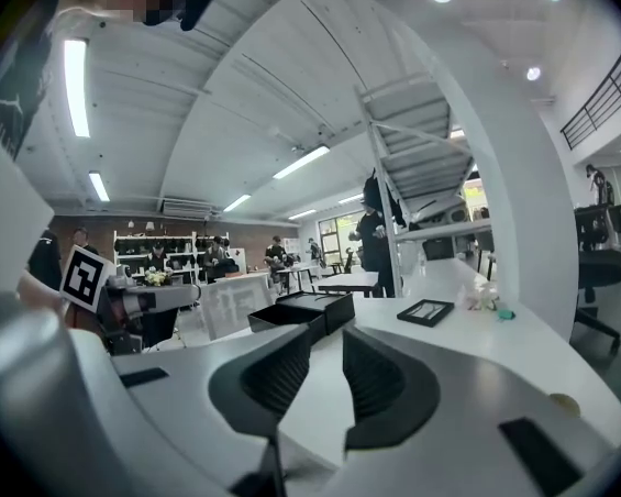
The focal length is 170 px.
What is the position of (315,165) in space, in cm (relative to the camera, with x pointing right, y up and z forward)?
(9.8, 179.7, 332.4)

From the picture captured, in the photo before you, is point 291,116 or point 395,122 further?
point 291,116

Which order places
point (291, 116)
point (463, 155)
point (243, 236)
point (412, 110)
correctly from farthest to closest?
point (243, 236) → point (291, 116) → point (412, 110) → point (463, 155)

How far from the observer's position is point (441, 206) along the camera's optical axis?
3.079ft

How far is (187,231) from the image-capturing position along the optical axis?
3.972 meters

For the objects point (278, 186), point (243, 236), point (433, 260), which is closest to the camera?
point (433, 260)

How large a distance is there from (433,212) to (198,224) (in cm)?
525.4

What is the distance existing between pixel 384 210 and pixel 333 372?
2.311ft

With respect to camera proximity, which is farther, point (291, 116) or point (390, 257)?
point (291, 116)

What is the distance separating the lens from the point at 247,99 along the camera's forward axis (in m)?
1.550

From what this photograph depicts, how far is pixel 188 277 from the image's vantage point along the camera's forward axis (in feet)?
12.245

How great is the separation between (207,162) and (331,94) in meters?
2.437

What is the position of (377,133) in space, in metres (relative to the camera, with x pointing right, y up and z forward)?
(0.509, 0.898, 1.054)

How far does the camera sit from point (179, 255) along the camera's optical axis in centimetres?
367.2

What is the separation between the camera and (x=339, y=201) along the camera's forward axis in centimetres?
466.8

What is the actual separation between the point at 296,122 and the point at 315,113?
0.327 m

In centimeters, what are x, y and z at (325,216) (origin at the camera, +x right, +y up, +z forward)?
(46.6, 99.6, 496.3)

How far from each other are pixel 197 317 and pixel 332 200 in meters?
4.501

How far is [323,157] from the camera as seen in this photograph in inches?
121.15

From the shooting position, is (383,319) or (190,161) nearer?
(383,319)

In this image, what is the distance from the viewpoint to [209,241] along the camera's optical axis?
4285 mm

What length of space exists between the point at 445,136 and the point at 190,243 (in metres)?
5.380

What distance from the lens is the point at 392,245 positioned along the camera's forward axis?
0.723 metres
